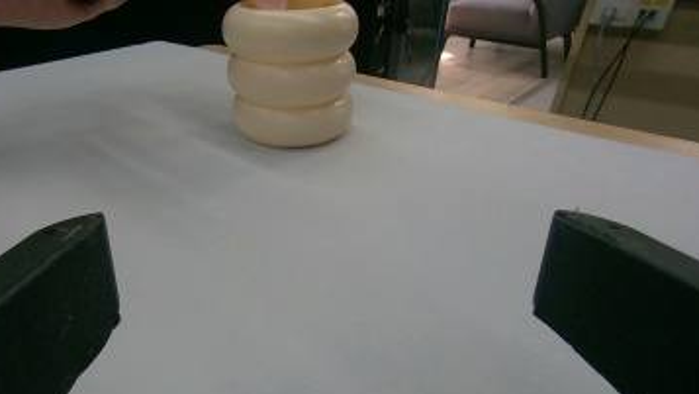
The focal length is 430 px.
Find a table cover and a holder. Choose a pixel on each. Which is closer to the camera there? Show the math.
Table cover: pixel (322, 295), depth ≈ 20.4 cm
Holder: pixel (292, 75), depth ≈ 30.4 cm
Compare the depths: 20.4 < 30.4
Closer to the camera: table cover
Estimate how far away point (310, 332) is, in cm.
18.5
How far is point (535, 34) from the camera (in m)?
2.96
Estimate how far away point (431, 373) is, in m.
0.17
